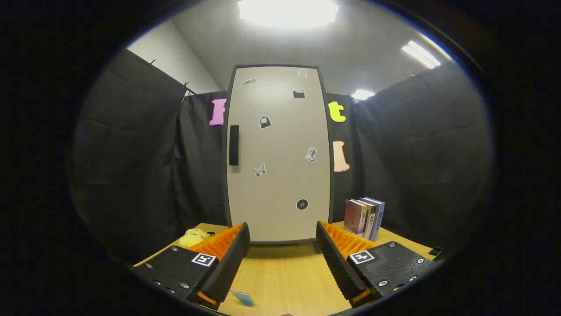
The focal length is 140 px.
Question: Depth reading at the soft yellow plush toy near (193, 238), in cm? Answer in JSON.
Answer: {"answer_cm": 45.2}

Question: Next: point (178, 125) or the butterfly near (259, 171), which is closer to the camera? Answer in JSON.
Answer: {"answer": "butterfly near (259, 171)"}

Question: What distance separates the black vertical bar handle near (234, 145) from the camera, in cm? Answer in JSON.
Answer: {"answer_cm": 43.4}

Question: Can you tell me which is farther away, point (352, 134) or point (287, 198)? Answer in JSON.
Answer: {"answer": "point (352, 134)"}

